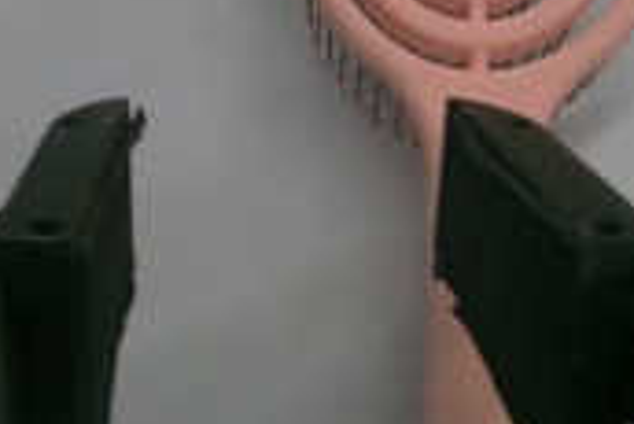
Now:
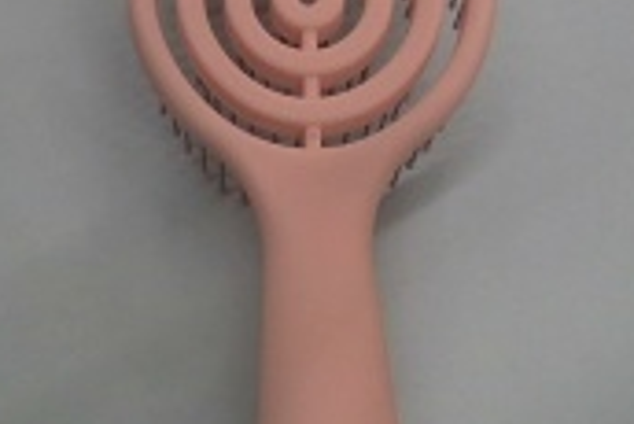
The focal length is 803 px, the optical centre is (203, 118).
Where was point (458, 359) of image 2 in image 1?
hidden
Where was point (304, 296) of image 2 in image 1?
hidden
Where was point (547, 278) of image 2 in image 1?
out of view
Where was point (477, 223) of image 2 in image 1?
out of view
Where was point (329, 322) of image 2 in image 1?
hidden
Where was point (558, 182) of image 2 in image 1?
out of view
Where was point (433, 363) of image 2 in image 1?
hidden
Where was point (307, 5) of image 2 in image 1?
out of view
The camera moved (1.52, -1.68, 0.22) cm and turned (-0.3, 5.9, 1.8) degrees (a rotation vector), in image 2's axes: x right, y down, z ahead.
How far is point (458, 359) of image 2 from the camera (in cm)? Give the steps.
In image 1: hidden, so can't triangulate
Depth by eye ≈ 16.1 cm
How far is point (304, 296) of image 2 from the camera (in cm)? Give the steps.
In image 1: hidden, so can't triangulate
Depth by eye ≈ 14.0 cm
